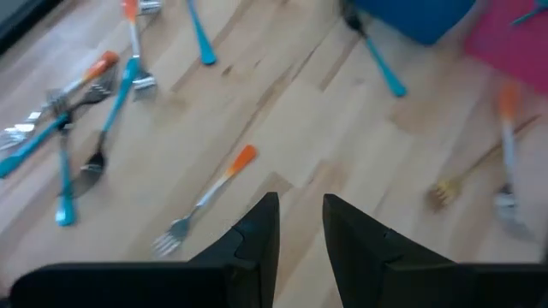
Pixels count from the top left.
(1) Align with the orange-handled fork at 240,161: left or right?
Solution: Left.
